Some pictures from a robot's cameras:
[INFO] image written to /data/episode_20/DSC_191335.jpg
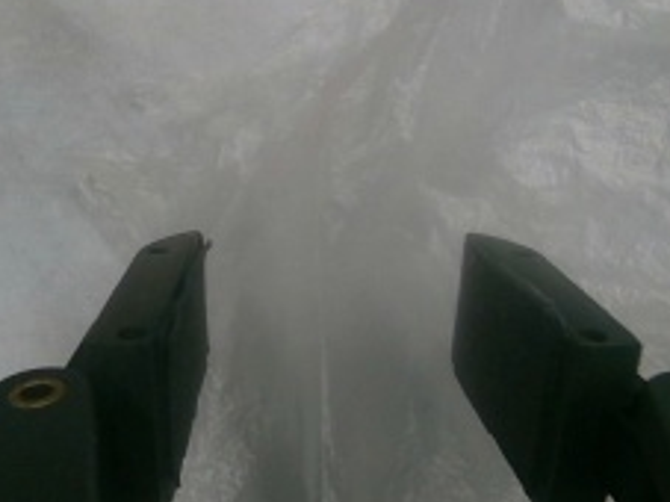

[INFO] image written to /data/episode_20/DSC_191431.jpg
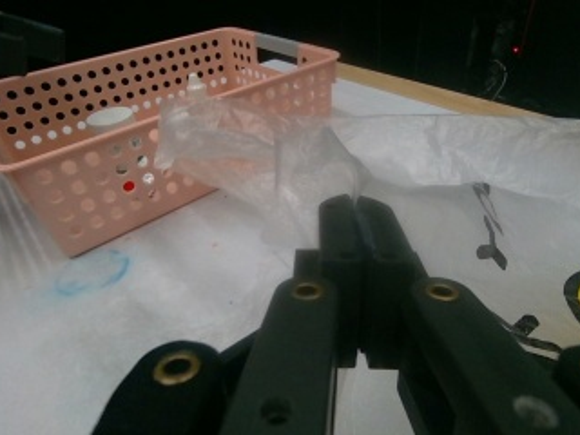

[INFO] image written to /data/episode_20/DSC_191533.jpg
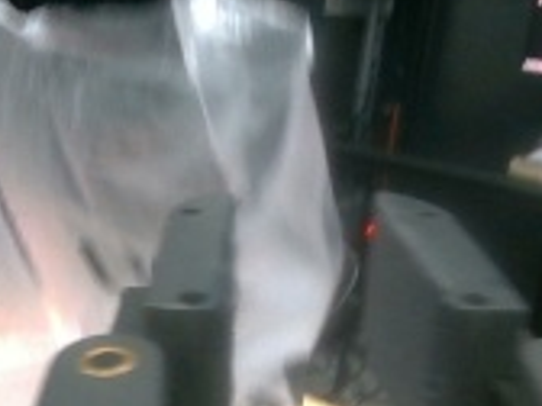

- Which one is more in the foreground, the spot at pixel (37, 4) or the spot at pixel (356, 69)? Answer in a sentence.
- For the spot at pixel (37, 4) versus the spot at pixel (356, 69), closer to the camera is the spot at pixel (37, 4).
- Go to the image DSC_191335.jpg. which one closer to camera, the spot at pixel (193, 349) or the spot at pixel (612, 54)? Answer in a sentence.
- Checking the spot at pixel (193, 349) against the spot at pixel (612, 54), the one with less depth is the spot at pixel (193, 349).
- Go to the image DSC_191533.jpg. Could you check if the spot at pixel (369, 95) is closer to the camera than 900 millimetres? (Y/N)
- N
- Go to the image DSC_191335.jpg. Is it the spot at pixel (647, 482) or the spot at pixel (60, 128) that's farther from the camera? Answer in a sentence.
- Comparing the spot at pixel (647, 482) with the spot at pixel (60, 128), the object at greater depth is the spot at pixel (60, 128).
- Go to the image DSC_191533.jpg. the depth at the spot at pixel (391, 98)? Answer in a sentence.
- The range from the camera to the spot at pixel (391, 98) is 2115 millimetres.
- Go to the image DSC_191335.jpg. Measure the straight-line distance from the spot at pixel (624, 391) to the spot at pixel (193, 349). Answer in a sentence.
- The spot at pixel (624, 391) and the spot at pixel (193, 349) are 54 millimetres apart.
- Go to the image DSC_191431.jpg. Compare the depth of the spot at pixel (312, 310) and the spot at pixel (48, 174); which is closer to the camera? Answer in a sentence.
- Between the spot at pixel (48, 174) and the spot at pixel (312, 310), the nearer to the camera turns out to be the spot at pixel (312, 310).
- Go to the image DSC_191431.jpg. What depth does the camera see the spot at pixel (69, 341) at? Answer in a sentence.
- The distance between the lens and the spot at pixel (69, 341) is 236 millimetres.
